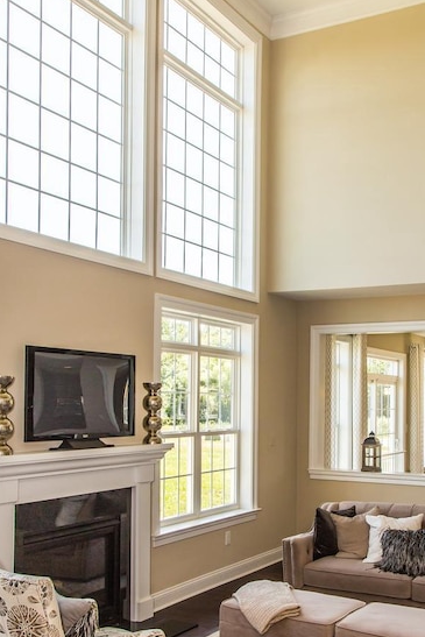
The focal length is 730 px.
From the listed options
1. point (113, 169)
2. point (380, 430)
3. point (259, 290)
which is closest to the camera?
point (113, 169)

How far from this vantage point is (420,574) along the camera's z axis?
482cm

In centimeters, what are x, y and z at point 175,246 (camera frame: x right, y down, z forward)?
(-31, -61, 634)

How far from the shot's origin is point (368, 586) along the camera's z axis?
4919 mm

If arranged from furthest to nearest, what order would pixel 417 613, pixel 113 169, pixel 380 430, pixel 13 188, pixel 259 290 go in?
1. pixel 380 430
2. pixel 259 290
3. pixel 113 169
4. pixel 13 188
5. pixel 417 613

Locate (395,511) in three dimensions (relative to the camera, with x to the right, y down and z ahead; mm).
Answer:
(1437, 1517, 5524)

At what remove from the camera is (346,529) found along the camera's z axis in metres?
5.42

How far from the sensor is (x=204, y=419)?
6504 mm

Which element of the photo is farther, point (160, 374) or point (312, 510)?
point (312, 510)

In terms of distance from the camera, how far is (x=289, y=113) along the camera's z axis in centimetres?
751

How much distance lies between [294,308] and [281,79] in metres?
2.31

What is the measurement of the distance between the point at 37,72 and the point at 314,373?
4.25m

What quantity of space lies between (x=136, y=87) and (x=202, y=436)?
2.89 m

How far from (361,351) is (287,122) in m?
2.60

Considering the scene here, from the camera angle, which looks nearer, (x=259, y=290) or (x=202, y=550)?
(x=202, y=550)

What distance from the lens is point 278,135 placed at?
7550mm

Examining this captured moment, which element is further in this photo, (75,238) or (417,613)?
(75,238)

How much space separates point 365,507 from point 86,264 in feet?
9.40

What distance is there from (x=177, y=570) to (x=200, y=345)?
76.4 inches

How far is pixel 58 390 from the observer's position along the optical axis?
4.70 m

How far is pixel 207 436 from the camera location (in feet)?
21.4

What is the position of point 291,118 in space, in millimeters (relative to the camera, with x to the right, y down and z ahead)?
(801, -1986, 7489)

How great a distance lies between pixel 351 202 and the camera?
699 centimetres
